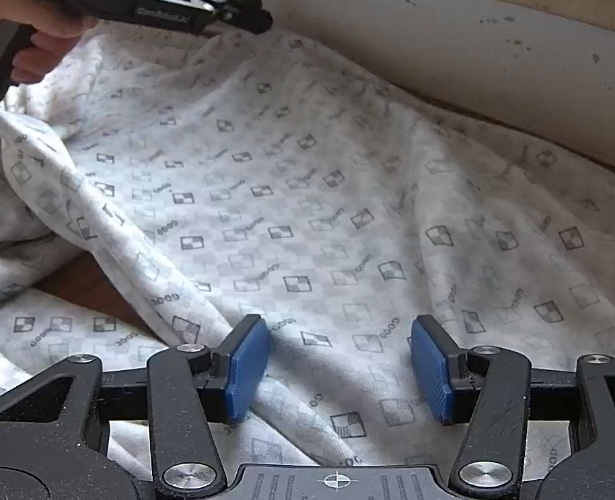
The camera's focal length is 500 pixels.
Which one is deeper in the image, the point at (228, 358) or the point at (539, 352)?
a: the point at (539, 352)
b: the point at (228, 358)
a
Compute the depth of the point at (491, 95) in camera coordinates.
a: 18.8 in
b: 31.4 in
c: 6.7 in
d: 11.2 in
d
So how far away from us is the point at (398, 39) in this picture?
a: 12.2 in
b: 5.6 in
a
